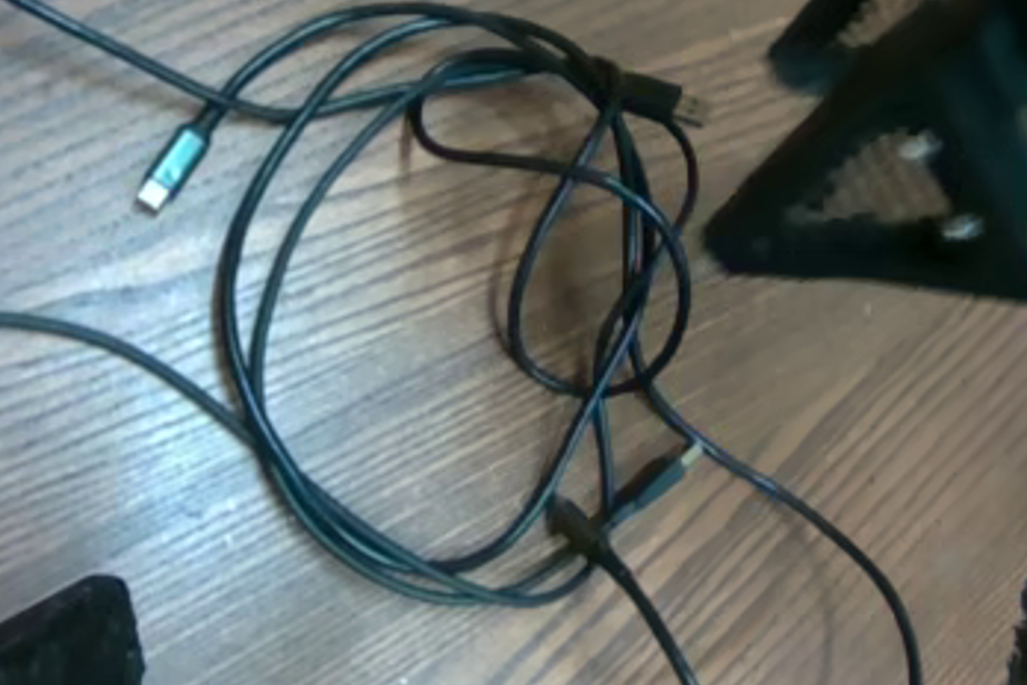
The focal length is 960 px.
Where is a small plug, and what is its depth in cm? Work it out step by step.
Pixel: (184, 152)
Edges: (145, 208), (199, 127)
Size in the image = sqrt((199 - 145)^2 + (208 - 127)^2) = 97 px
Real size: about 3.1 cm
Distance = focal length * real size / size in the image = 960 * 3.1 / 97 = 30.7 cm
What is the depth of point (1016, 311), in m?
0.491
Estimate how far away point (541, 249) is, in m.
0.369
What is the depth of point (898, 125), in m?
0.195
